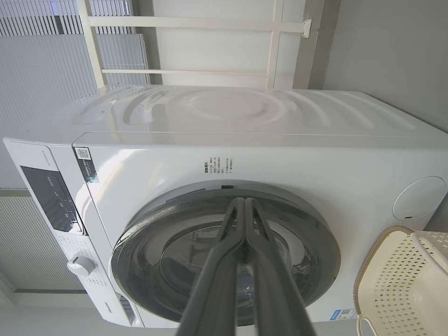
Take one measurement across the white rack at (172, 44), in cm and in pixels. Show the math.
Real span ≈ 80.1 cm
Endpoints: (86, 44), (278, 44)
Span in the image = 278 - 86 = 192 px
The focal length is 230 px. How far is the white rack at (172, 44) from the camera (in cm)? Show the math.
Depth = focal length * real span / span in the image = 230 * 80.1 / 192 = 96.0 cm
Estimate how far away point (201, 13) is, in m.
0.939
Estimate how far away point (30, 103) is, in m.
1.067
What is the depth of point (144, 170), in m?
0.360
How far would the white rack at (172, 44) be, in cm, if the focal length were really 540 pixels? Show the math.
Depth = focal length * real span / span in the image = 540 * 80.1 / 192 = 225.3 cm
